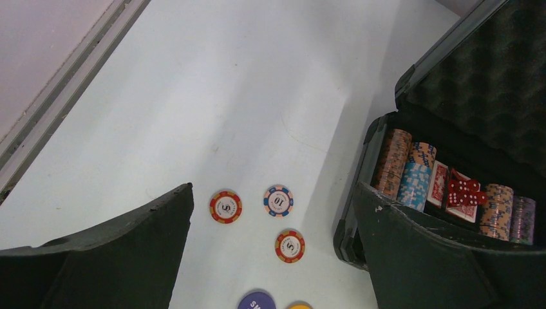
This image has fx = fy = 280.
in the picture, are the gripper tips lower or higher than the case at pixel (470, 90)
lower

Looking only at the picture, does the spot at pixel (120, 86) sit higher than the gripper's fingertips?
yes

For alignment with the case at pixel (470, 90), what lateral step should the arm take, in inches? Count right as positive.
10.0

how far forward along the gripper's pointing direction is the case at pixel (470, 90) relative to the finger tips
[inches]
8.2

